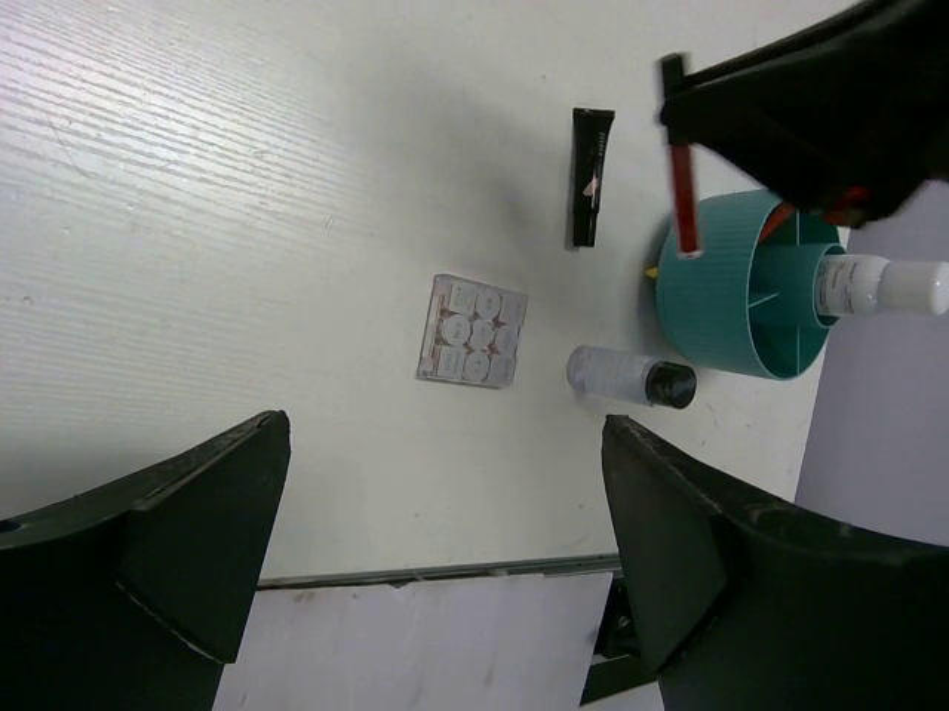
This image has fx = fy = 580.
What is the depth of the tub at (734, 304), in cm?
40.7
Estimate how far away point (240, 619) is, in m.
0.119
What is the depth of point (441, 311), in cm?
36.3
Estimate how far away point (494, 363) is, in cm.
38.7
